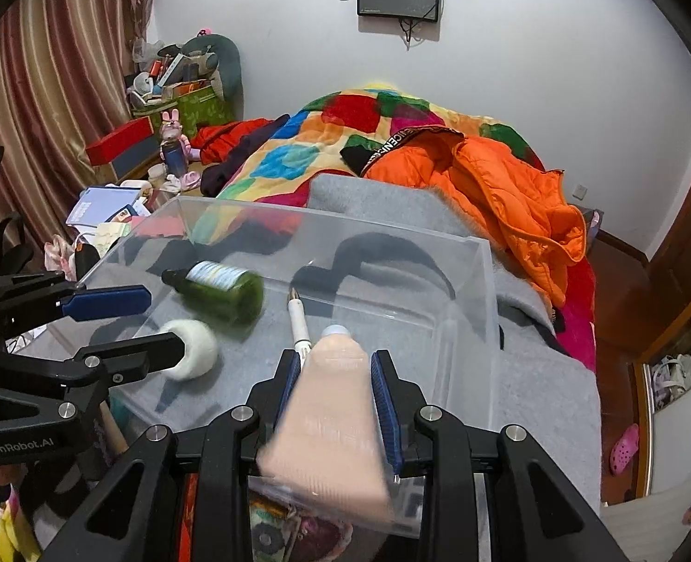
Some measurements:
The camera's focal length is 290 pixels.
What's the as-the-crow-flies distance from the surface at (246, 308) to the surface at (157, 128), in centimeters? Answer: 125.9 centimeters
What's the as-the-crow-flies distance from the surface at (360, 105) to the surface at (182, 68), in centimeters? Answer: 141.2 centimeters
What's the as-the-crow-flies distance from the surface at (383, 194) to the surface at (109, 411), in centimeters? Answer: 34.6 centimeters
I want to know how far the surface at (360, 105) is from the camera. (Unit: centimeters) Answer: 66.4 centimeters
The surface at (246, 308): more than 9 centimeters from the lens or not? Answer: Yes
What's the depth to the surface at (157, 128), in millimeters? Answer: 929 millimeters
